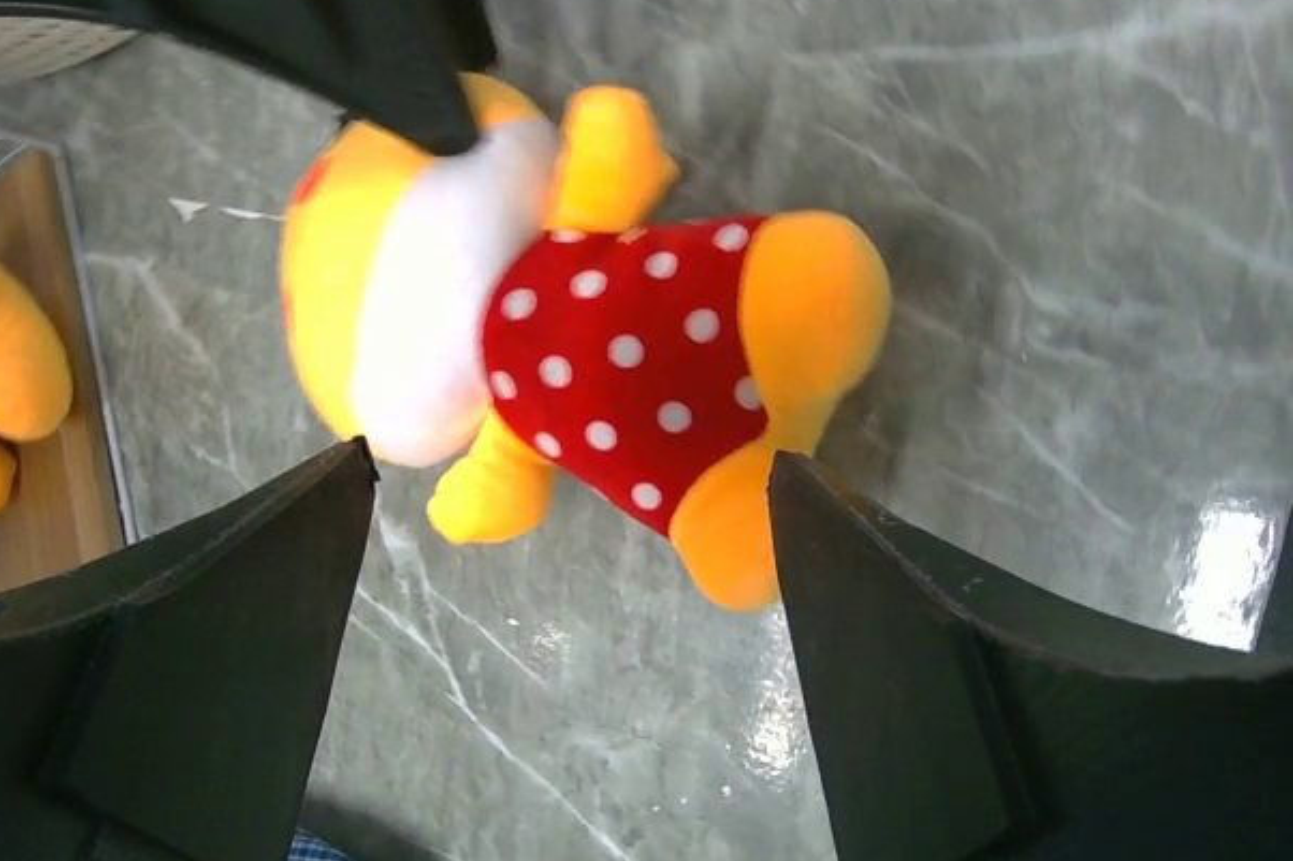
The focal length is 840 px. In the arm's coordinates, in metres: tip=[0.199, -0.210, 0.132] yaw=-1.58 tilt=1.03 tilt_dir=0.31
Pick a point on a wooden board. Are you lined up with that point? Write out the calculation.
Wooden board: at (59, 522)
Spot straight below the gripper: (693, 457)
Offset right in the picture ≈ -0.343 m
Offset up in the picture ≈ -0.043 m
Picture right, in the arm's axes = (cos(yaw), sin(yaw)) = (cos(-1.58), sin(-1.58)) = (-0.009, -1.000)
Picture up, in the arm's axes = (-sin(yaw), cos(yaw)) = (1.000, -0.009)
Move = offset right × picture right + offset up × picture up = -0.343 × (-0.009, -1.000) + (-0.043) × (1.000, -0.009) = (-0.040, 0.343) m
Goal = tip + move = (0.199, -0.210) + (-0.040, 0.343) = (0.159, 0.133) m
Length of the move = √((-0.040)² + 0.343²) = 0.345 m
Lined up (within 0.02 m)? 0.345 ≥ 0.02, so no
